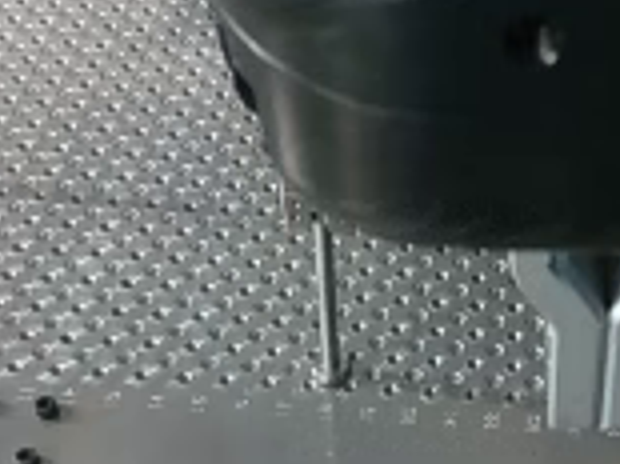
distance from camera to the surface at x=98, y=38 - 32 in
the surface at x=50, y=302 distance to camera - 25 in
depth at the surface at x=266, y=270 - 26 in
